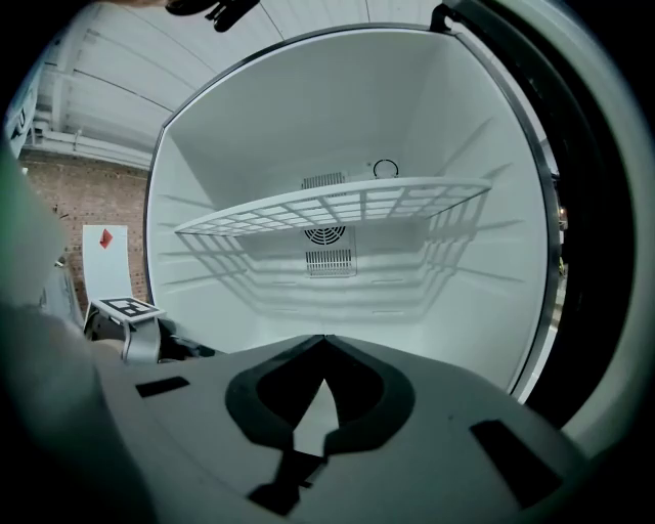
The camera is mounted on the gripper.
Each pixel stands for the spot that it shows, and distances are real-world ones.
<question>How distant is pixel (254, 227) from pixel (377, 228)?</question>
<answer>20.8 cm</answer>
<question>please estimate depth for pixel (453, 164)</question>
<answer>12.5 cm</answer>
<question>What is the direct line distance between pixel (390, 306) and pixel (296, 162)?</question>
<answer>33.5 cm</answer>
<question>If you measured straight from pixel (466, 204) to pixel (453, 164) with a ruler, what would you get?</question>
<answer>4.9 cm</answer>
